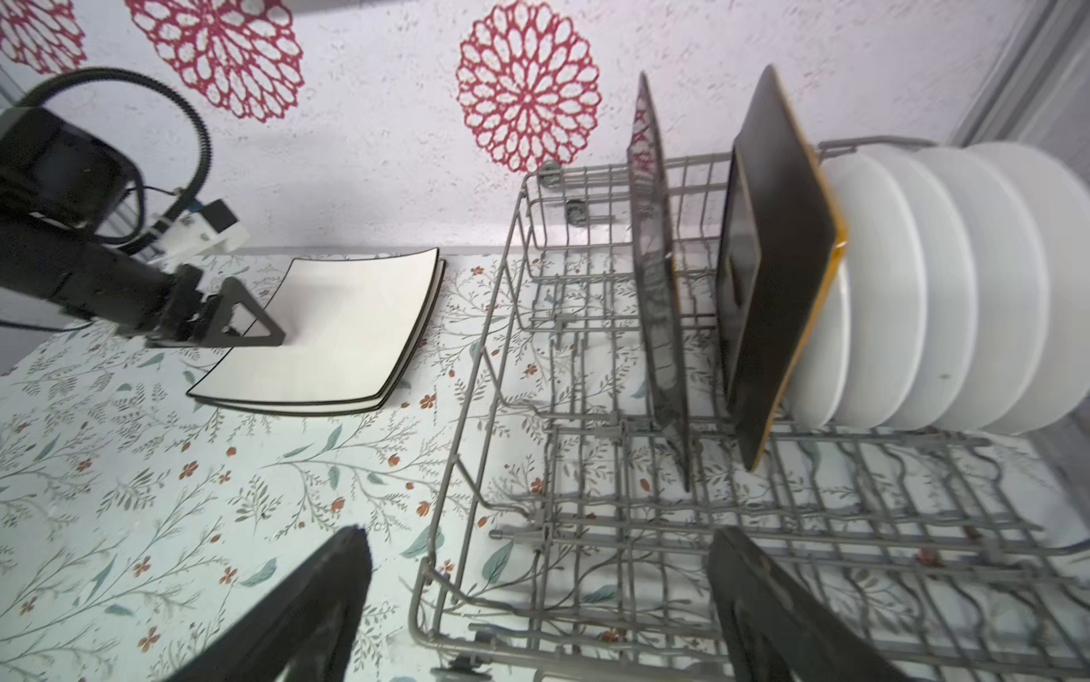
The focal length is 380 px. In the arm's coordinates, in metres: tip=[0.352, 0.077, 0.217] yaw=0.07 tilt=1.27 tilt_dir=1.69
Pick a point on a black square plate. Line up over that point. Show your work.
Black square plate: at (772, 266)
Spot straight below the gripper: (588, 667)
Error right in the picture ≈ 0.118 m
Error up in the picture ≈ 0.128 m
Picture right, in the arm's axes = (cos(yaw), sin(yaw)) = (cos(0.07), sin(0.07)) = (0.998, 0.070)
Picture up, in the arm's axes = (-sin(yaw), cos(yaw)) = (-0.070, 0.998)
Move = error right × picture right + error up × picture up = 0.118 × (0.998, 0.070) + 0.128 × (-0.070, 0.998) = (0.109, 0.136) m
New position = tip + move = (0.352, 0.077) + (0.109, 0.136) = (0.461, 0.213) m
Distance to move = √(0.109² + 0.136²) = 0.174 m
Lined up before the move (within 0.02 m)? 0.174 ≥ 0.02, so no
